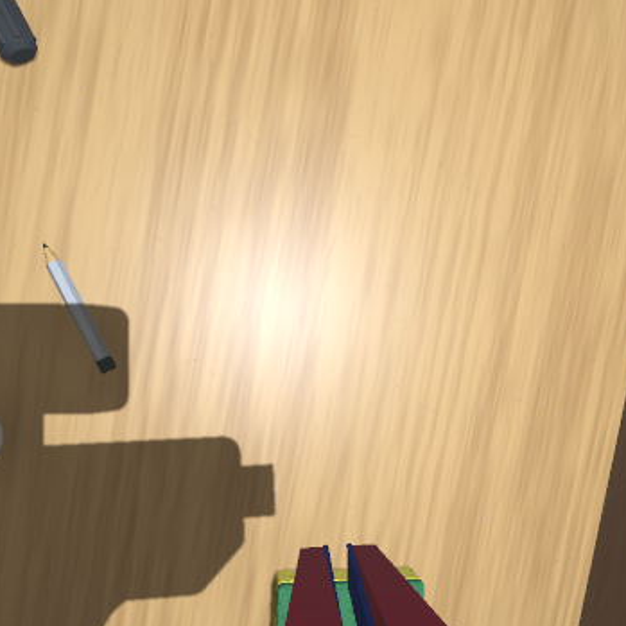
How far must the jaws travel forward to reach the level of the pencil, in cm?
Close to 23.7 cm.
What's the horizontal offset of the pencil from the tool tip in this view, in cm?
About 14.2 cm to the left, I think.
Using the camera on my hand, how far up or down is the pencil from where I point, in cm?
Go 5.1 cm up.
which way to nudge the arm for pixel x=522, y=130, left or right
Pretty sure it's right.
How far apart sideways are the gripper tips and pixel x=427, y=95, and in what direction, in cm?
Roughly 9.0 cm to the right for pixel x=427, y=95.
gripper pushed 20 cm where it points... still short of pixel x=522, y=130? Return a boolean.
true
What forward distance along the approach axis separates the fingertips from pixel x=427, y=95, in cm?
It's 27.8 cm.
